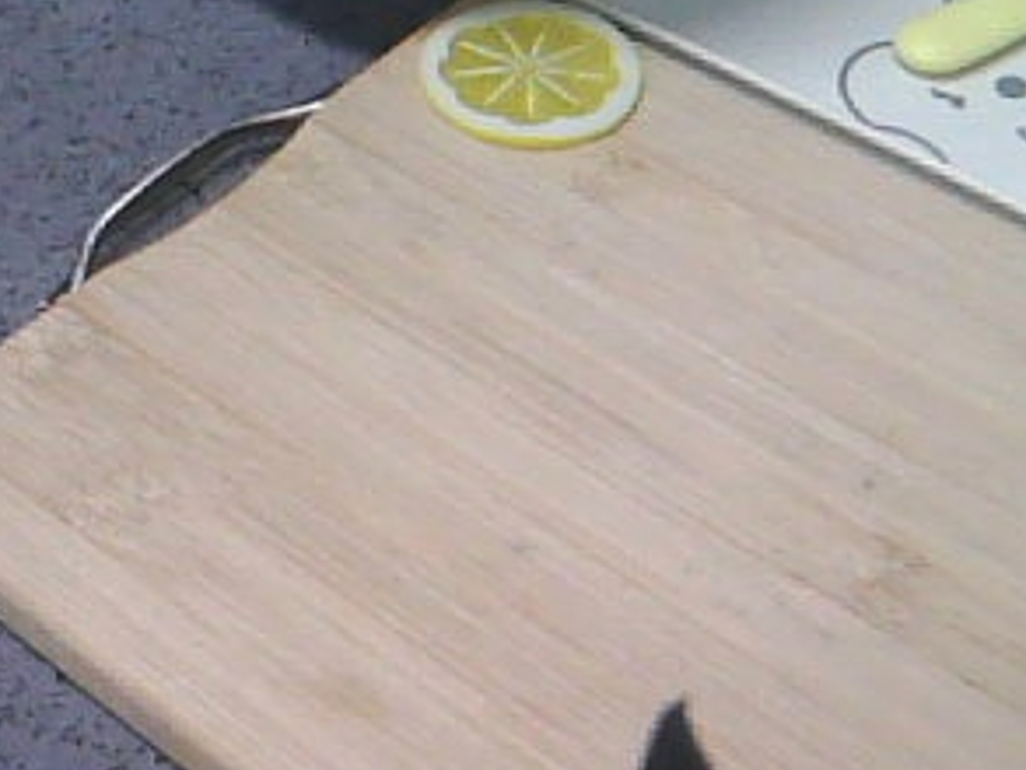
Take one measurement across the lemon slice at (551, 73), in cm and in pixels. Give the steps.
Real span ≈ 5.7 cm
Opposite edges: (421, 73), (639, 73)
Apparent span = 639 - 421 = 218 px
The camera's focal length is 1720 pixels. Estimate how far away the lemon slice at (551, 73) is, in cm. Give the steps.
Distance = focal length × real span / apparent span = 1720 × 5.7 / 218 = 45.0 cm
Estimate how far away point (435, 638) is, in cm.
34.5
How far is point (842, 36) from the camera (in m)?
0.493
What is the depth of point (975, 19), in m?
0.486
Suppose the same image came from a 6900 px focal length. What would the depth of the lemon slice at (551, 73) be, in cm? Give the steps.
Distance = focal length × real span / apparent span = 6900 × 5.7 / 218 = 180.4 cm
